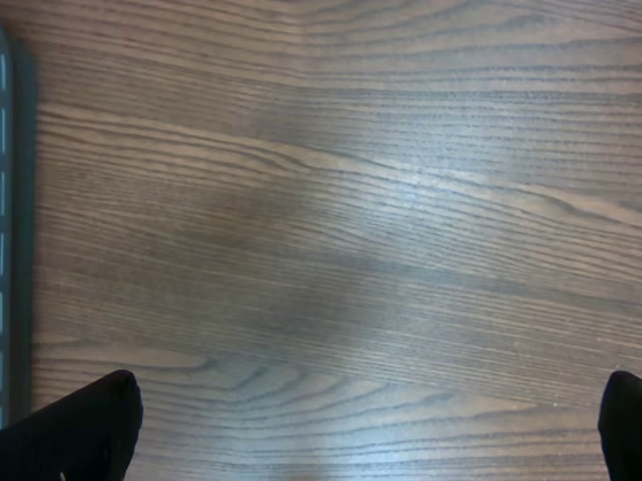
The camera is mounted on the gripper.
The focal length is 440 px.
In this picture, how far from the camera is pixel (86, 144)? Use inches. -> roughly 12.6 in
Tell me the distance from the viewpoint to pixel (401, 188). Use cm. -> roughly 31.1 cm
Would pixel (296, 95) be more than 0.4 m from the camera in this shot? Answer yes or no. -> no
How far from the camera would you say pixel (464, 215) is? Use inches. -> roughly 12.2 in
